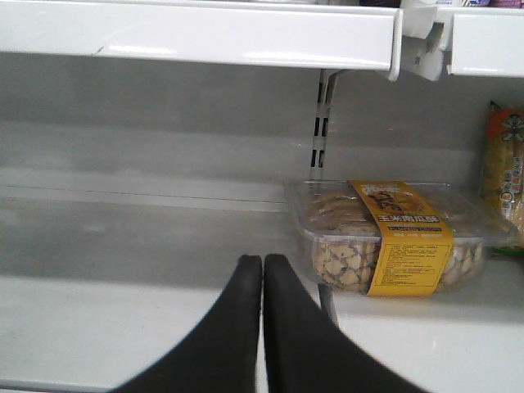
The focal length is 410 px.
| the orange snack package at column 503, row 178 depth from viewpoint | 54 centimetres |
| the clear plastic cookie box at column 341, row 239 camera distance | 43 centimetres |
